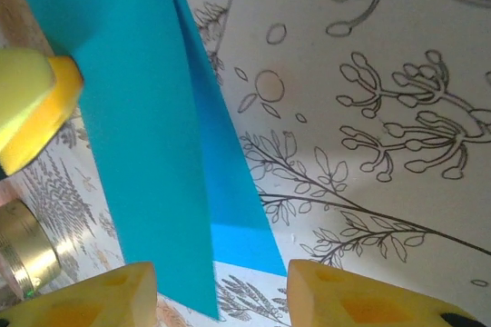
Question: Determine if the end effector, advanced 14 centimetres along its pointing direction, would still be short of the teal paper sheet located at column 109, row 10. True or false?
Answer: false

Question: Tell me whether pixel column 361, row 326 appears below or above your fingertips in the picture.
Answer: below

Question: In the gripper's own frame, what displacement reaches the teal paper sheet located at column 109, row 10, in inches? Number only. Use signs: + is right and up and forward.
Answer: [-1.6, 2.4, 2.6]

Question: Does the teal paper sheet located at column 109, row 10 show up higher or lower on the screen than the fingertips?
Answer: higher

